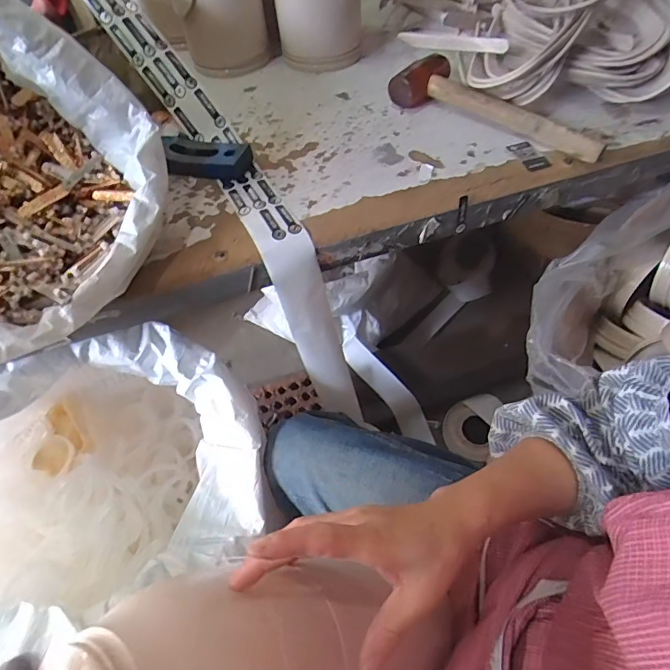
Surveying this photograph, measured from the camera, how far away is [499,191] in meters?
0.55

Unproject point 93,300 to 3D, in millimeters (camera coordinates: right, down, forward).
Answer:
(-221, -31, 416)

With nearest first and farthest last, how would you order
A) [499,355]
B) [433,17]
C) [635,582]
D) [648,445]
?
[635,582] < [648,445] < [433,17] < [499,355]

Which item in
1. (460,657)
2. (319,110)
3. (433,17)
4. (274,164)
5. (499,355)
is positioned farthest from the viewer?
(499,355)

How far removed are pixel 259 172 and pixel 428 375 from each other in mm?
626

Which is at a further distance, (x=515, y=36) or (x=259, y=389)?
(x=259, y=389)

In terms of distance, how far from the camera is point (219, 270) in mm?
489

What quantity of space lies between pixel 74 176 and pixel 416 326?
94.3cm

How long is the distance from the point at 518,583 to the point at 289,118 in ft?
2.10

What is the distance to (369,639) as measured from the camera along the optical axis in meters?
0.26

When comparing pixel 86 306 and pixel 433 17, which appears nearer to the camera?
pixel 86 306

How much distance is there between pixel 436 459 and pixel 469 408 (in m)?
0.50

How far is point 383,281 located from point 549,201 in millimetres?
525

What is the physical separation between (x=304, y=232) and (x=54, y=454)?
1.394 feet

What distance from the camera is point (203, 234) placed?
0.51 m

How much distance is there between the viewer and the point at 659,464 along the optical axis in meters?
0.32

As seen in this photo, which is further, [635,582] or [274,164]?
[274,164]

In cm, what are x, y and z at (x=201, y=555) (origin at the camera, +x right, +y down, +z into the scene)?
(-14.2, 23.5, 48.4)

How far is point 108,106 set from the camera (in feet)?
1.52

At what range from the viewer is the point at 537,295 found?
2.077 ft

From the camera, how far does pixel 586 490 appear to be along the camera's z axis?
1.158 feet

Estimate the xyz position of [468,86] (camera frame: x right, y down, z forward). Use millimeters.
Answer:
(179, -334, 611)

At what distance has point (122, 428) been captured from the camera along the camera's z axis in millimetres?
611
